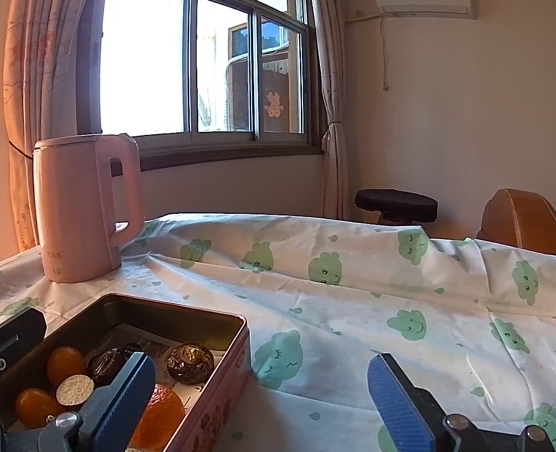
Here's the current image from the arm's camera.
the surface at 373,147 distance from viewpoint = 243 cm
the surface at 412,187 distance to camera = 231 cm
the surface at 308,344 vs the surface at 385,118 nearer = The surface at 308,344
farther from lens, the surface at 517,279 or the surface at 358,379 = The surface at 517,279
